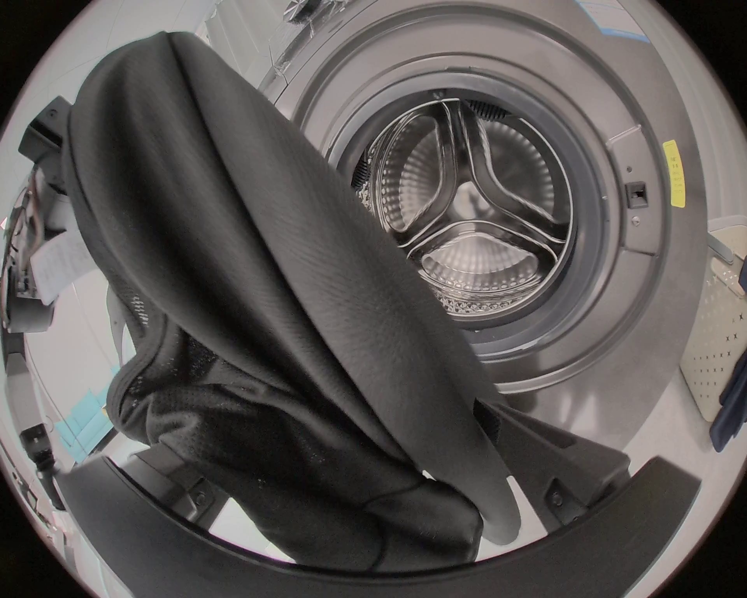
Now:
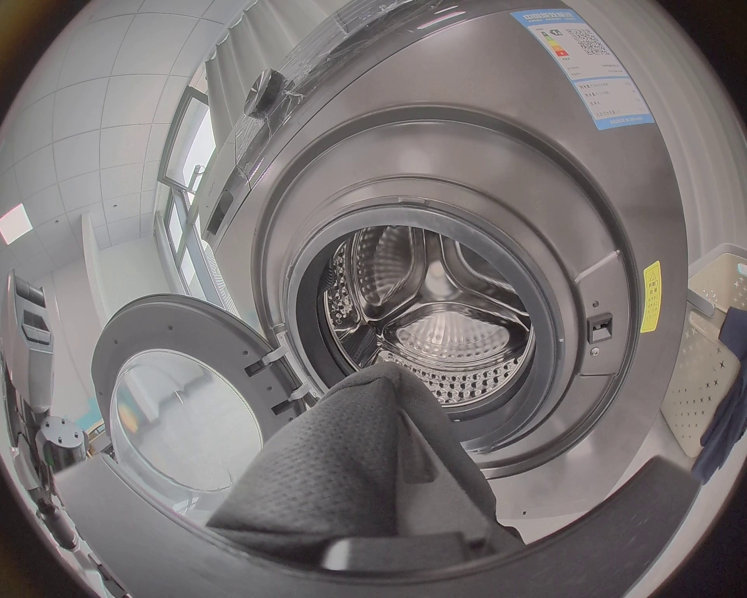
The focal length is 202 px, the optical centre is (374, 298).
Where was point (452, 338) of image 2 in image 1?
[480, 266]
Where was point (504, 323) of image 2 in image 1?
[533, 249]
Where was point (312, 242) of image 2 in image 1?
[354, 117]
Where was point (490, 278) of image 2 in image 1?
[519, 197]
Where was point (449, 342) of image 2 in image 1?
[477, 271]
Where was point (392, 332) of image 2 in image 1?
[417, 259]
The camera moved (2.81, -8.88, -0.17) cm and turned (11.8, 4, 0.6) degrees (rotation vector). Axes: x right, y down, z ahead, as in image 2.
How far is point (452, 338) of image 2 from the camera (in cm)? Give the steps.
In image 1: (480, 266)
Lens distortion: too large to triangulate
Depth ≈ 47.7 cm
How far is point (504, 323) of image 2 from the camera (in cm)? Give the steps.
In image 1: (533, 249)
Lens distortion: too large to triangulate
Depth ≈ 40.6 cm
